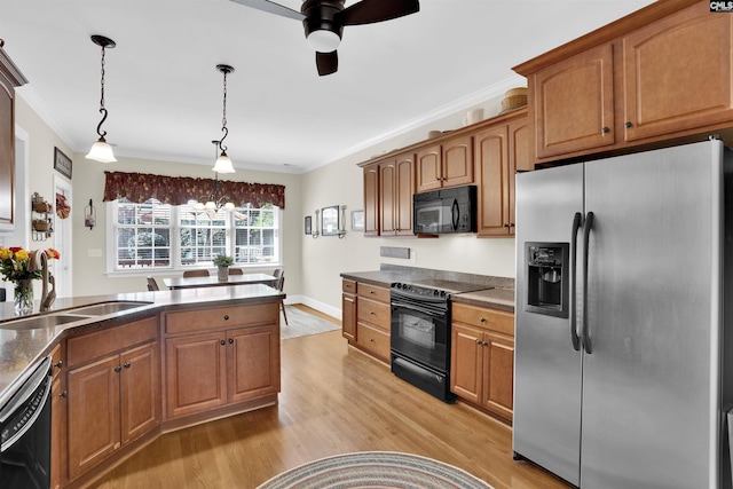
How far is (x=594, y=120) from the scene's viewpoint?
2008 mm

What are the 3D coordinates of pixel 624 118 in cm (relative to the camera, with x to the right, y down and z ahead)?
(132, -64, 189)

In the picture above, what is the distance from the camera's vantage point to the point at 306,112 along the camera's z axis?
4.20m

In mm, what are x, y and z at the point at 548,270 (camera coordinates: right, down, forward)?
(1039, 151, 2115)

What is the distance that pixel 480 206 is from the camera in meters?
3.20

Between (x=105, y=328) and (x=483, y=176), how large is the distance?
2897mm

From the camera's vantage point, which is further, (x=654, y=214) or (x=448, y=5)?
(x=448, y=5)

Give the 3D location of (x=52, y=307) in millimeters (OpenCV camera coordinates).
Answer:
(-2011, 403, 2365)

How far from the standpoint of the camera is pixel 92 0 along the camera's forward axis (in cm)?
219

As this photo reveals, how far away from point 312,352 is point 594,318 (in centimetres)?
327

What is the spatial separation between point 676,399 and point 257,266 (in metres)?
6.58

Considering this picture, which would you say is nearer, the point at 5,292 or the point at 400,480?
the point at 400,480

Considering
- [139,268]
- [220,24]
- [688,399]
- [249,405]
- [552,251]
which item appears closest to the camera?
[688,399]

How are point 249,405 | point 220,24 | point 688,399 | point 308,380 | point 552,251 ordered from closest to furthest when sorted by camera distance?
point 688,399 < point 552,251 < point 220,24 < point 249,405 < point 308,380

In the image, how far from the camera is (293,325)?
18.6 feet

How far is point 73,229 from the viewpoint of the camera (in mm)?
5570

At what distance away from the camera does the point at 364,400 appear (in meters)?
3.14

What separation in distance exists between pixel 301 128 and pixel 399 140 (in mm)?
1274

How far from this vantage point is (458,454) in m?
2.37

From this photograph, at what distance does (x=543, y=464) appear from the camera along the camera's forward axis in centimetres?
213

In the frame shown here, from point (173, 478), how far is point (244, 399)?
75 centimetres

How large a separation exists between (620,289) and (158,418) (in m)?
2.92

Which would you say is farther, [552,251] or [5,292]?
[5,292]
